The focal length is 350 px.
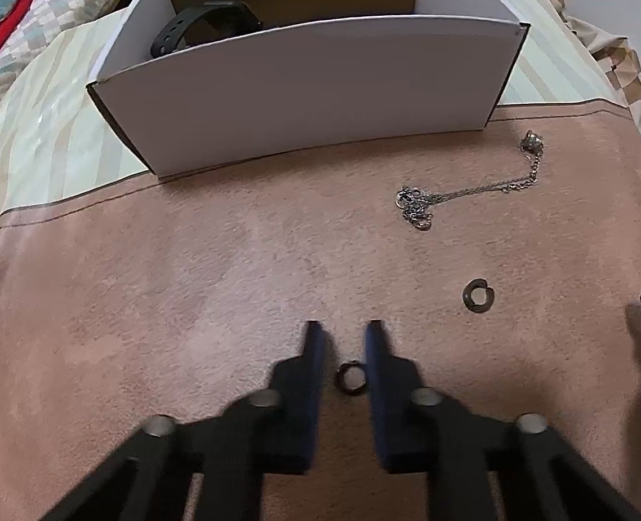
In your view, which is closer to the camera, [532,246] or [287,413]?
[287,413]

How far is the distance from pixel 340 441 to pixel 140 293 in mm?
109

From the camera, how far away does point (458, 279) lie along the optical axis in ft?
0.453

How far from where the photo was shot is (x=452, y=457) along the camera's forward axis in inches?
2.39

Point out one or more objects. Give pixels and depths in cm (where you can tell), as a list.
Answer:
- silver chain necklace (475, 190)
- white cardboard box (306, 83): 12.5 cm
- small dark ring (352, 375)
- black watch (213, 18): 15.2 cm

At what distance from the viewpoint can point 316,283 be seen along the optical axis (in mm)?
142

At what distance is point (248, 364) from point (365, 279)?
5.9 cm

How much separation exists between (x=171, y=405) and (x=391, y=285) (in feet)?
0.349

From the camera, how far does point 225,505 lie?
0.050 m

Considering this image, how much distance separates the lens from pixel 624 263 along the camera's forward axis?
0.131 meters

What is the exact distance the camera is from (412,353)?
0.424 feet

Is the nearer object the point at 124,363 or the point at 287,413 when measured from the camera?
the point at 287,413

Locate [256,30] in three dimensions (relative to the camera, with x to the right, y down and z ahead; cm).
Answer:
(-4.3, -14.3, 17.9)

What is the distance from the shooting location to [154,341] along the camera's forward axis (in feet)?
0.451

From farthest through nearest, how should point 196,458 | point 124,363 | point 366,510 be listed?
point 124,363 > point 366,510 > point 196,458

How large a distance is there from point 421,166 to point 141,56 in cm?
15.5

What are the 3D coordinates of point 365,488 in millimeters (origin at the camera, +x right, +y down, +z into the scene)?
(16, 88, 112)

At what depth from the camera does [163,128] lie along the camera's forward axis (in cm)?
13.4
